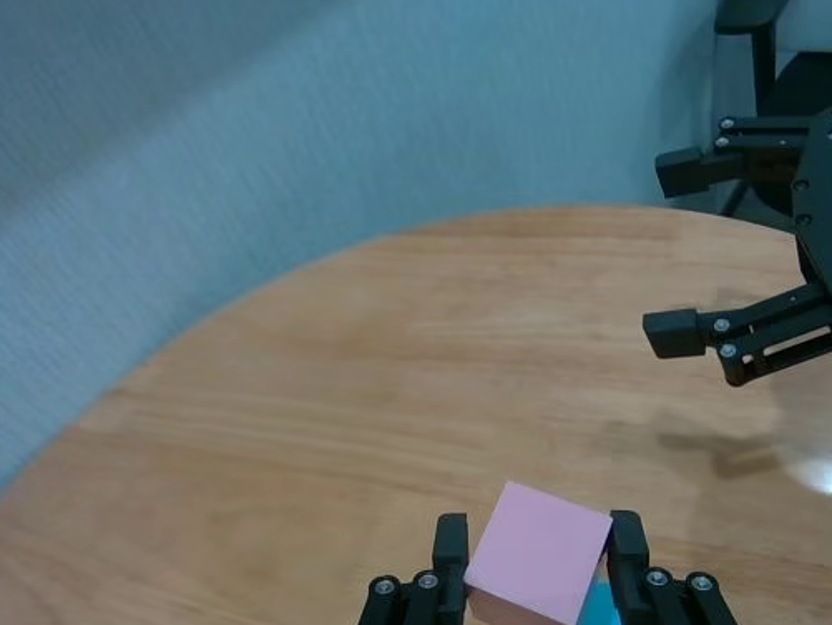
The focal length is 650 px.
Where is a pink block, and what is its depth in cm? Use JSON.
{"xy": [538, 556], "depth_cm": 16.3}
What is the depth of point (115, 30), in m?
0.374
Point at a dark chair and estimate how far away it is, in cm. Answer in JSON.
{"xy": [754, 0], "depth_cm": 97.0}
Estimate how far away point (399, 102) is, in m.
0.577
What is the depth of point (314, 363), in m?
0.400
